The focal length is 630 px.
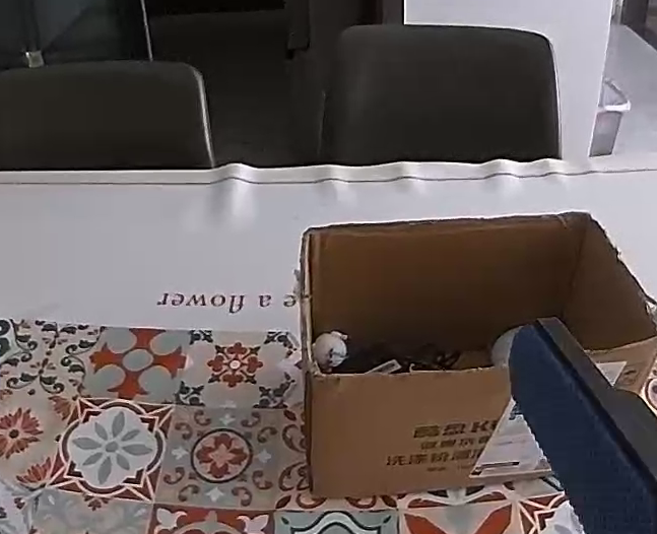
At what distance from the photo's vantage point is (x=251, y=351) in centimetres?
58.2

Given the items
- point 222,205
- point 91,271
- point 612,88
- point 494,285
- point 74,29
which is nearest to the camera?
point 494,285

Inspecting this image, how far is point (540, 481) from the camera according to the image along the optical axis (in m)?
0.464

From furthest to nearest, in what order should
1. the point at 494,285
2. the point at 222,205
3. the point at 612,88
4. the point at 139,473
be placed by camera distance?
the point at 612,88
the point at 222,205
the point at 494,285
the point at 139,473

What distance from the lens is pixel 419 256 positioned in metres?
0.491

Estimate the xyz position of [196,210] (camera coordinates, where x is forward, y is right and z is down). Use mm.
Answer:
(757, -162, -68)

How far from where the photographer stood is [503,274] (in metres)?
0.508

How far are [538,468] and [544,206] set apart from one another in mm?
387

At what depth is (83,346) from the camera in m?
0.579

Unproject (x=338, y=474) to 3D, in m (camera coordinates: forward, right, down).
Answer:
(0.433, 0.010, 0.150)

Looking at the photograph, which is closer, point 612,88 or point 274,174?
point 274,174

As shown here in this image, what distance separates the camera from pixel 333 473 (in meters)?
0.433

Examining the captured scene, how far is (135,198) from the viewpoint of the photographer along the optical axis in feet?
2.545

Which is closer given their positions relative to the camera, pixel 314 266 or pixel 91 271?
pixel 314 266

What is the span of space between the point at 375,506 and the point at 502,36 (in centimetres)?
75.3

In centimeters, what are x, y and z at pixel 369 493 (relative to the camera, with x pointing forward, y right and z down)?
(45.8, 3.4, 17.5)

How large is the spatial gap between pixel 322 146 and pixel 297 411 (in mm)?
567

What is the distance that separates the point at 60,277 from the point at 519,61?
743 millimetres

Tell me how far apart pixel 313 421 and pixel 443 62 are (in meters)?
0.706

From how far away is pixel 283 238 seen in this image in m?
0.712

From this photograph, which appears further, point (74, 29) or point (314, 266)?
point (74, 29)

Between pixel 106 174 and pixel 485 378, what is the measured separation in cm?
63.6

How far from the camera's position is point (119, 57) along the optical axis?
170.0 centimetres
